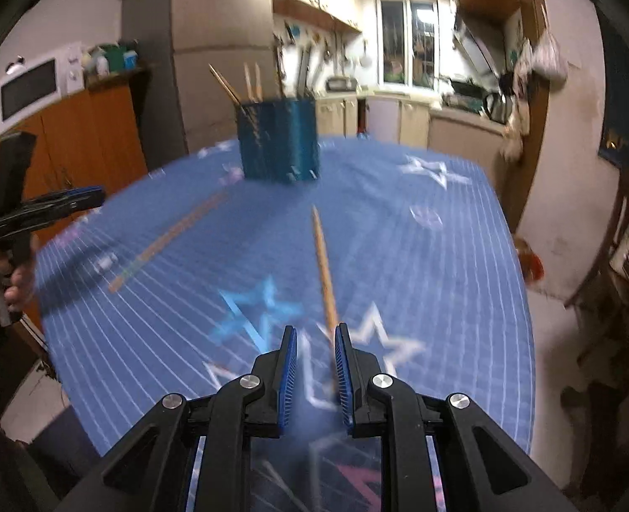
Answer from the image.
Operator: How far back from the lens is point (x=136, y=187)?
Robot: Around 49.0cm.
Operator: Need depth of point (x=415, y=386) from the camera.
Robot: Around 13.5cm.
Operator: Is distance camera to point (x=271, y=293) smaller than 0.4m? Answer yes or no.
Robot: Yes.
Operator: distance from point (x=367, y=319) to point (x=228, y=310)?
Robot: Around 10.8cm.
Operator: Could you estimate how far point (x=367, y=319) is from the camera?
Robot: Around 18.1cm.
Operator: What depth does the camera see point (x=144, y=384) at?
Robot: Around 13.6cm.
